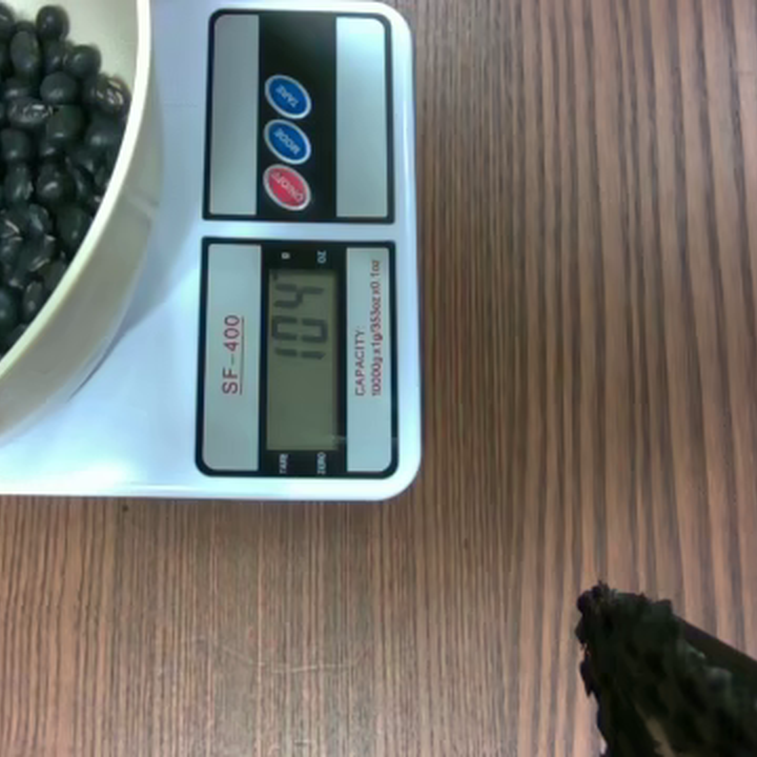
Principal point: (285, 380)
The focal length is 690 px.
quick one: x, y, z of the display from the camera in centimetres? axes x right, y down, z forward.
0.6, -2.6, 19.6
